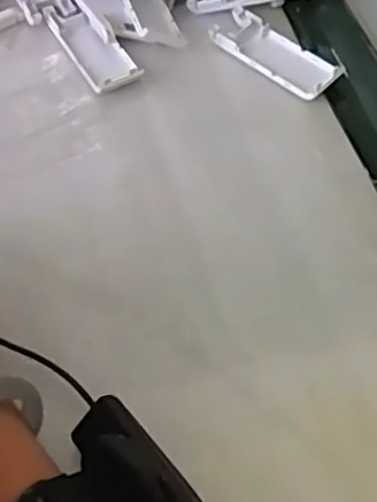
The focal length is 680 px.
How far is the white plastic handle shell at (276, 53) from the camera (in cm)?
53.6
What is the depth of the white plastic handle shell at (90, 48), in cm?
54.6
